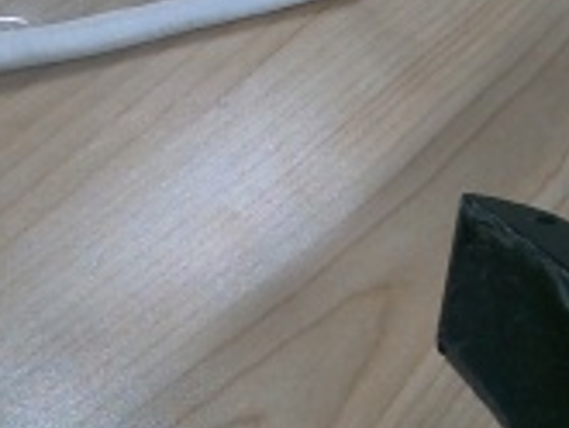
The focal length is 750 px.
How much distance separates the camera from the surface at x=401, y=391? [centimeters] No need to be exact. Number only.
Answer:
14
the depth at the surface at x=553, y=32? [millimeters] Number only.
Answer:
212
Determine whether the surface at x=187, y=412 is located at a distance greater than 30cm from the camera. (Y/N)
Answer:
N.
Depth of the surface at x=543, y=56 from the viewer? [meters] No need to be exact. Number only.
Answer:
0.21
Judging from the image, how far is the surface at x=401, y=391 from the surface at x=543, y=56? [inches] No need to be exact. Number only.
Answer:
4
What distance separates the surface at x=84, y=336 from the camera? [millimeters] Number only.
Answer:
129
